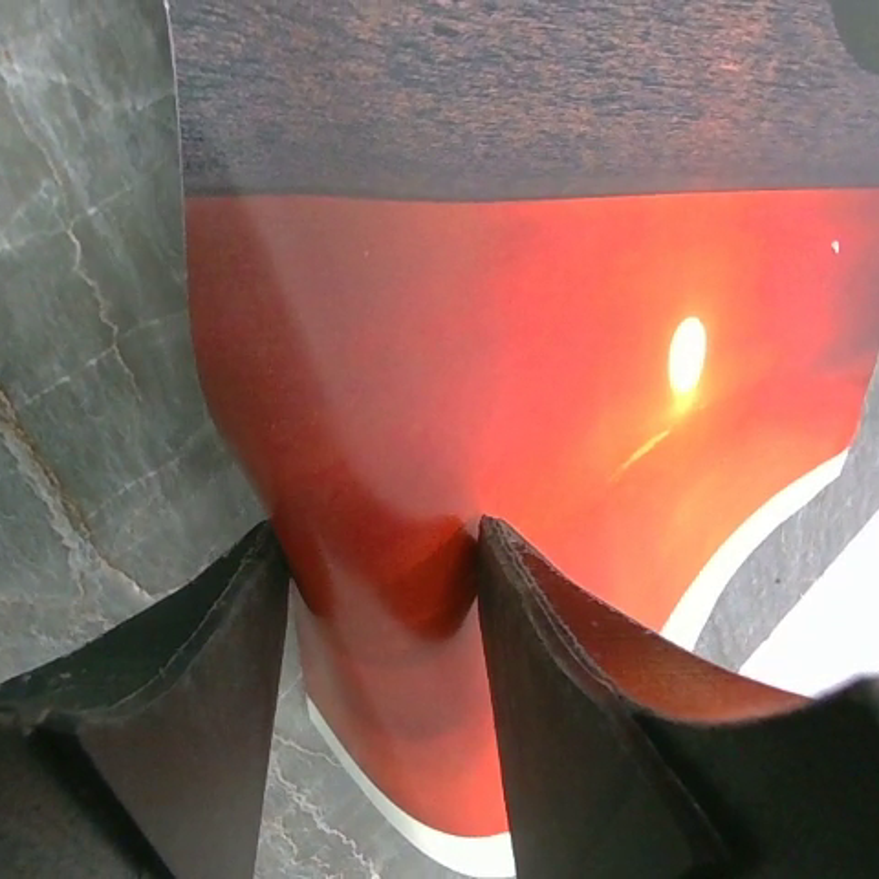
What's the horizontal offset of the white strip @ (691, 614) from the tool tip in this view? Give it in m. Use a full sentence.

Laterally, the white strip @ (691, 614) lies away from the gripper tips by 0.110 m right.

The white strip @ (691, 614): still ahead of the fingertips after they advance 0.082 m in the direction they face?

No

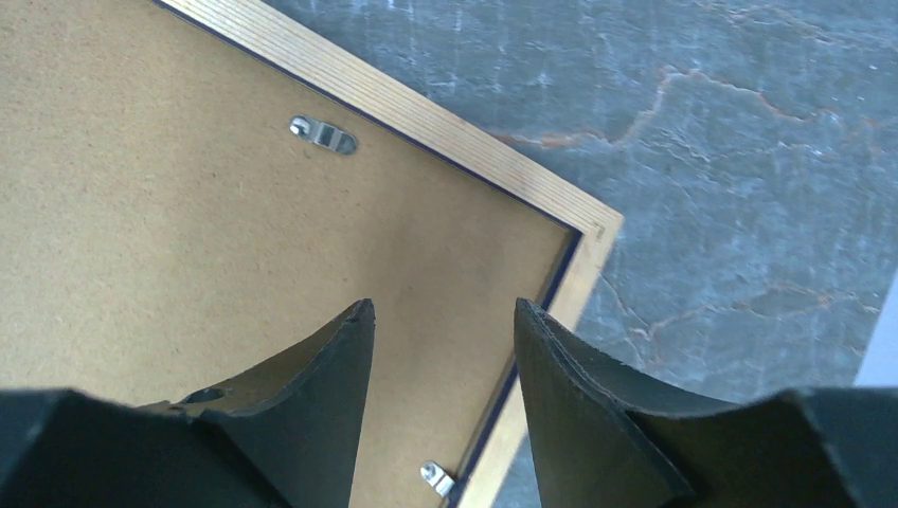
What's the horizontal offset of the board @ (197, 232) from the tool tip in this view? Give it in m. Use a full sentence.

Laterally, the board lies away from the gripper tips by 0.084 m left.

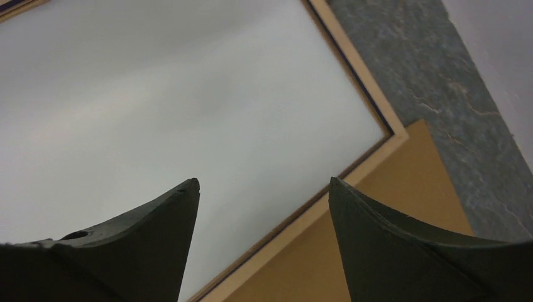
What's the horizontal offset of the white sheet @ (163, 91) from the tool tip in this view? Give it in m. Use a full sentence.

Laterally, the white sheet lies away from the gripper tips by 0.101 m left.

